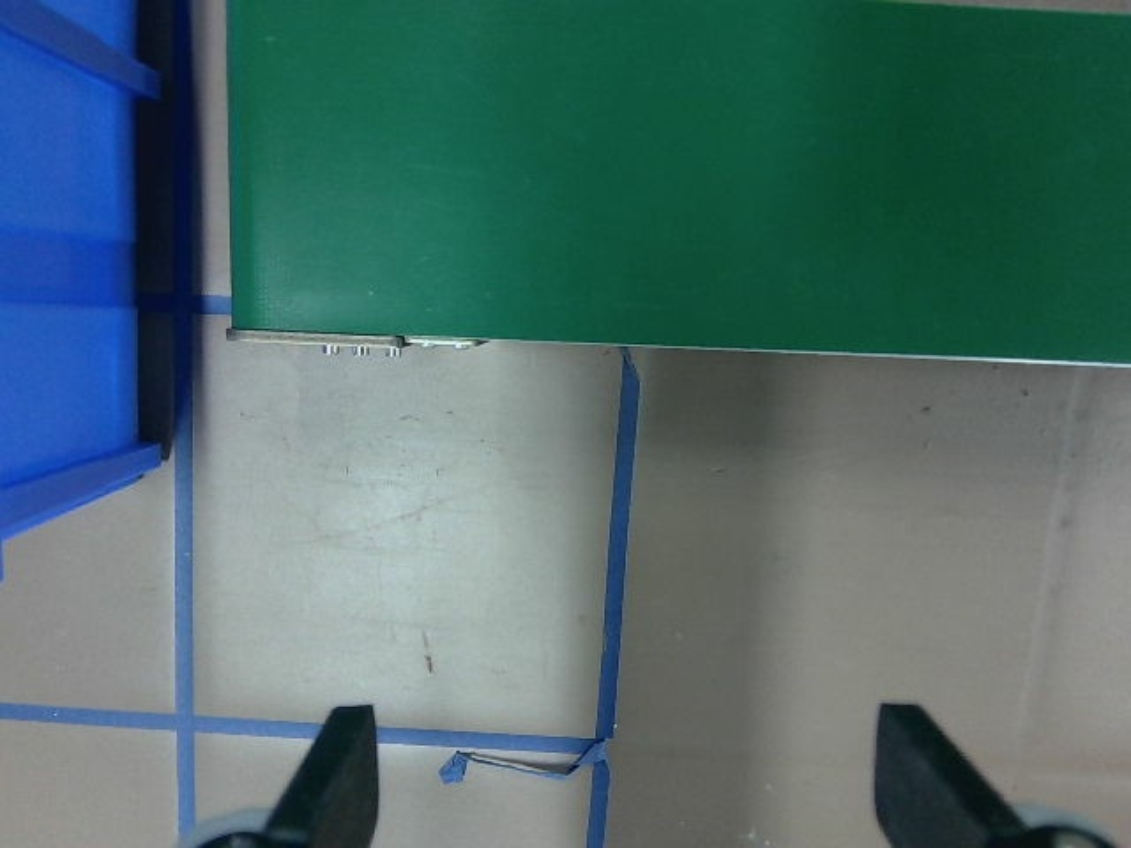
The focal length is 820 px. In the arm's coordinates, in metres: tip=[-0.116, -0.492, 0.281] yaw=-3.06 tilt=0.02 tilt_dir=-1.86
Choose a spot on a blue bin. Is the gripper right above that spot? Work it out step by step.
Blue bin: at (73, 75)
Spot straight below the gripper: (593, 480)
Error right in the picture ≈ -0.226 m
Error up in the picture ≈ 0.196 m
Picture right, in the arm's axes = (cos(yaw), sin(yaw)) = (cos(-3.06), sin(-3.06)) = (-0.997, -0.082)
Picture up, in the arm's axes = (-sin(yaw), cos(yaw)) = (0.082, -0.997)
Move = error right × picture right + error up × picture up = -0.226 × (-0.997, -0.082) + 0.196 × (0.082, -0.997) = (0.241, -0.177) m
Goal = tip + move = (-0.116, -0.492) + (0.241, -0.177) = (0.125, -0.669) m
Distance to move = √(0.241² + (-0.177)²) = 0.299 m
Lined up (within 0.02 m)? 0.299 ≥ 0.02, so no
